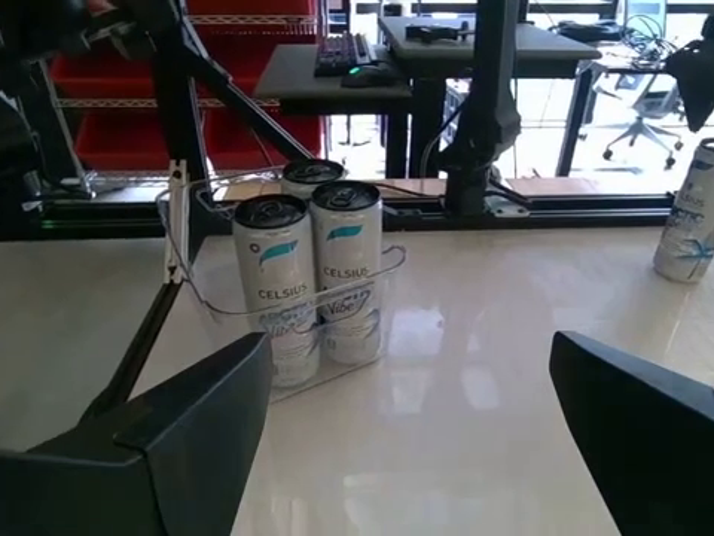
**Give me the direct distance from the surface at column 350, row 410 to the surface at column 497, row 509.**
0.137 meters.

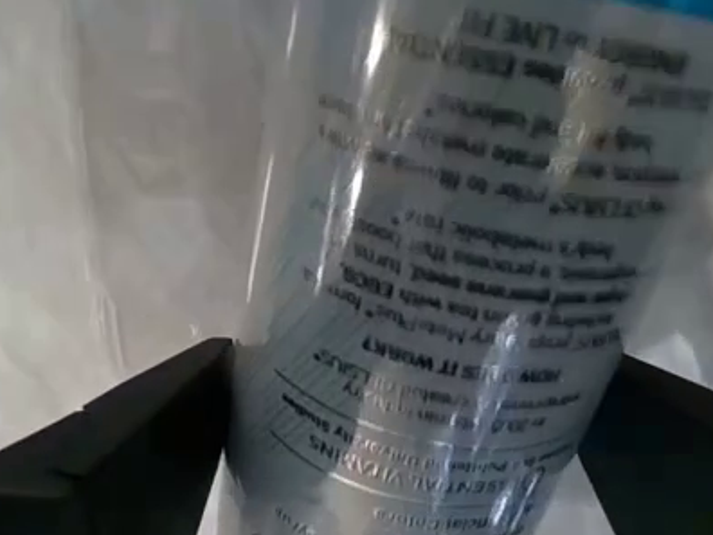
**Give me the direct distance from the surface at column 587, row 489 to the surface at column 126, row 299.**
0.116 meters.

